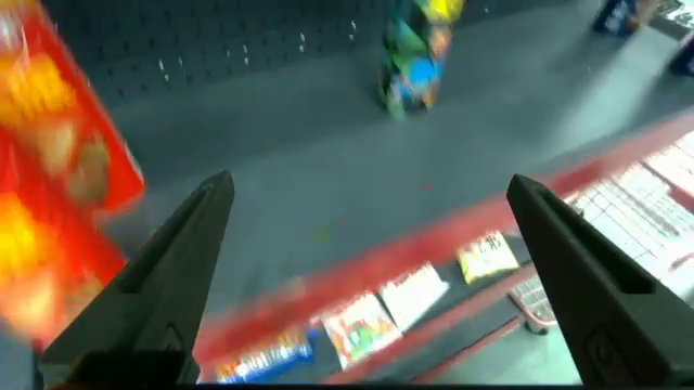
Seen from the camera, the shelf at (304, 211) lies further off than the surface at (560, 310) by about 21.7 cm.
Seen from the camera, the surface at (153, 174) lies further off than the surface at (563, 228) by about 23.4 cm.
Seen from the camera, the surface at (399, 300) lies further off than the surface at (621, 155) by about 26.8 cm.
